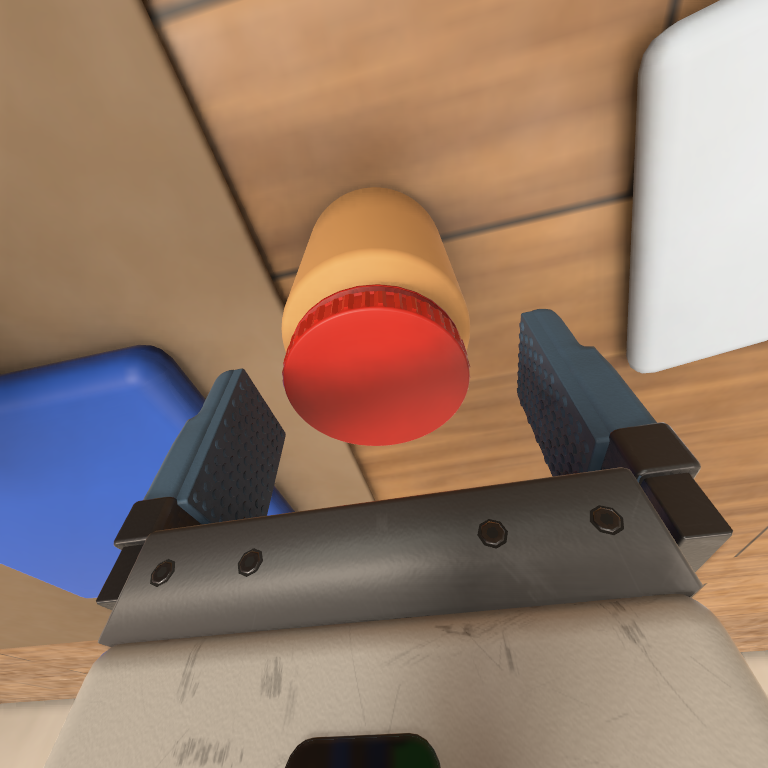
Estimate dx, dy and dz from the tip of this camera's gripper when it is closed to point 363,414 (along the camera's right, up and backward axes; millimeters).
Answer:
(-10, -14, -21)

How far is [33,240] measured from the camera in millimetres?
218

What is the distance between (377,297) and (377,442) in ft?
0.236

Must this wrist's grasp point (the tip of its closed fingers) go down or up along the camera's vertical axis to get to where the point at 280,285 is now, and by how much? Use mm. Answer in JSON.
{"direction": "up", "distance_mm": 69}

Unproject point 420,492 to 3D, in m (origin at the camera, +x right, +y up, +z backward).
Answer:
(0.046, -0.136, -0.443)

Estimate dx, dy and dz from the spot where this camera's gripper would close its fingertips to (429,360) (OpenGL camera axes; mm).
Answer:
(16, 8, -2)

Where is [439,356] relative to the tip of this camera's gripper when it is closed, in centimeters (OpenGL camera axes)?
(2.0, 0.9, -0.1)

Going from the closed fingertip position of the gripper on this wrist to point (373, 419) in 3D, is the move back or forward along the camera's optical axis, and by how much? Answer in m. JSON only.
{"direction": "forward", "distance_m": 0.023}

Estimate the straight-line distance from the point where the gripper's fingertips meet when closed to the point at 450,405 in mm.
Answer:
34

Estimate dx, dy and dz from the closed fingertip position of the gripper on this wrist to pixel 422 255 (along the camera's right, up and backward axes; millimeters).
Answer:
(15, 51, -13)

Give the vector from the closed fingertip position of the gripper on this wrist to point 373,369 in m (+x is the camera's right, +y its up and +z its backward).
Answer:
(-0.005, 0.005, -0.004)

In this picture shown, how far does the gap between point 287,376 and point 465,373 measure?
2.72 inches

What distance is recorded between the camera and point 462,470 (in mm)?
413

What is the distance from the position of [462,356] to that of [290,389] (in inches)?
2.70

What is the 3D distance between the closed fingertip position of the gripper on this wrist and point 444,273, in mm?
52

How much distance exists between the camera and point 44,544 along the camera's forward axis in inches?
16.44

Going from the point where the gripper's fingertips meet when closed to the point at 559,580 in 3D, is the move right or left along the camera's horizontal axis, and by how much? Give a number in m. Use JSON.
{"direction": "right", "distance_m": 0.025}

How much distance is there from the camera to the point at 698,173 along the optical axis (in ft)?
0.608

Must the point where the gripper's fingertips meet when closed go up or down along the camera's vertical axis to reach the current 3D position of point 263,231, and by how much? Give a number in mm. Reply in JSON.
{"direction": "up", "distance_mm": 97}

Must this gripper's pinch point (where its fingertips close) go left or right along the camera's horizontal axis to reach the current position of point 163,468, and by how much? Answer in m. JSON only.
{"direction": "left", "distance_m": 0.061}
